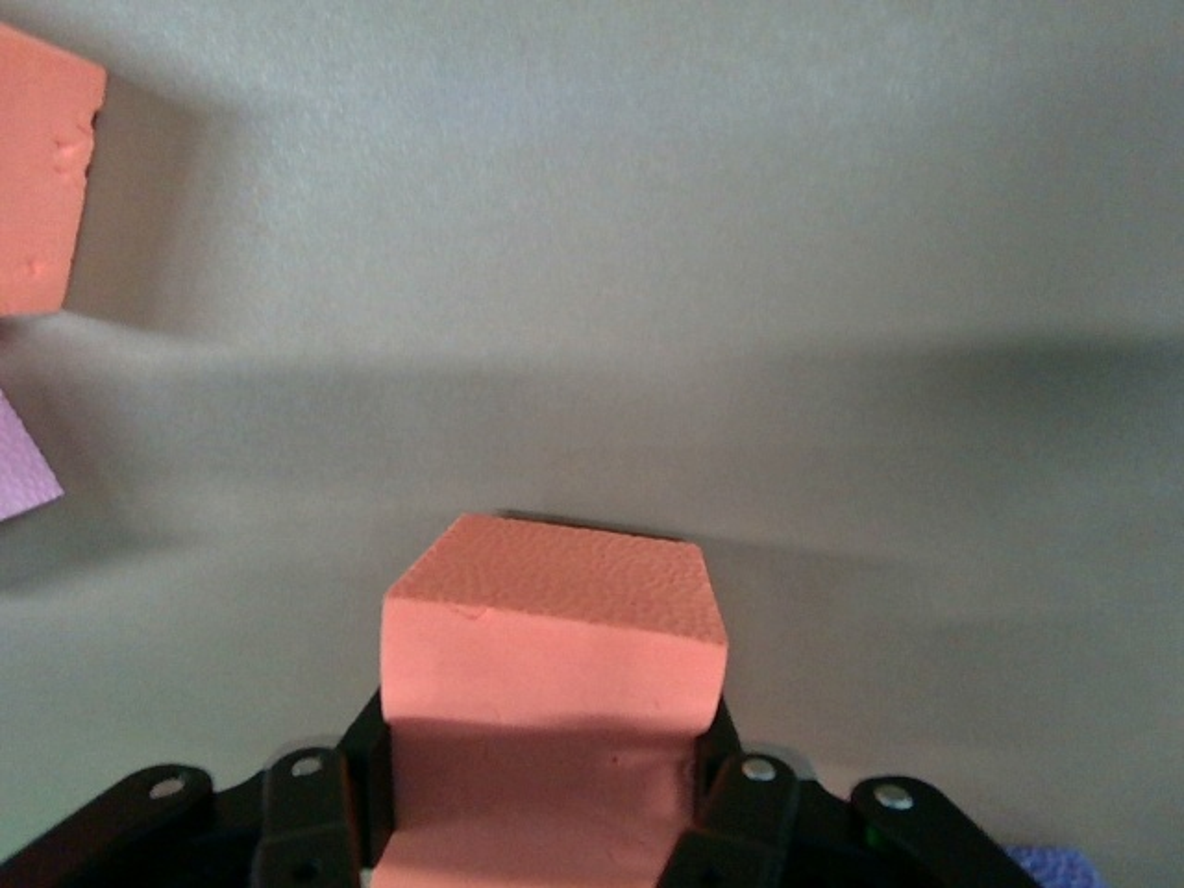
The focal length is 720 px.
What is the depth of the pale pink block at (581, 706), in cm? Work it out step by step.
Actual span ≈ 5.7 cm
Opposite edges: (384, 700), (713, 710)
Span in the image = √((713 − 384)² + (710 − 700)²) = 329 px
Depth = focal length × actual span / span in the image = 720 × 5.7 / 329 = 12.5 cm
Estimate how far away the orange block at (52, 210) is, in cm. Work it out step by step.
Actual span ≈ 6.2 cm
Opposite edges: (52, 47), (52, 309)
Span in the image = 309 − 47 = 262 px
Depth = focal length × actual span / span in the image = 720 × 6.2 / 262 = 17.0 cm
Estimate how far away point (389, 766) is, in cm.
13.1
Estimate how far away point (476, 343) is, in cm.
17.7
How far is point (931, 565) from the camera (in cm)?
18.1
